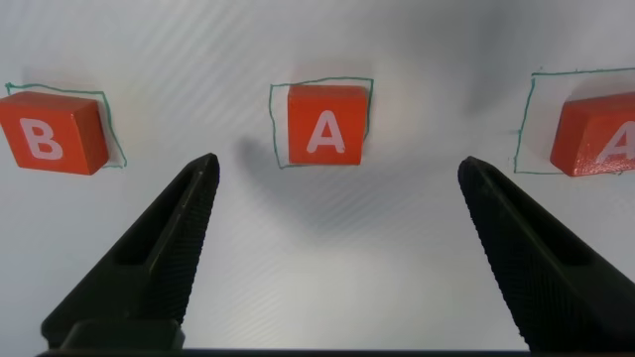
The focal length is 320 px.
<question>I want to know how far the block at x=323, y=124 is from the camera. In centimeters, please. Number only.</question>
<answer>12.4</answer>
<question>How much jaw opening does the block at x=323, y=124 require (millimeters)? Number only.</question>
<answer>30</answer>
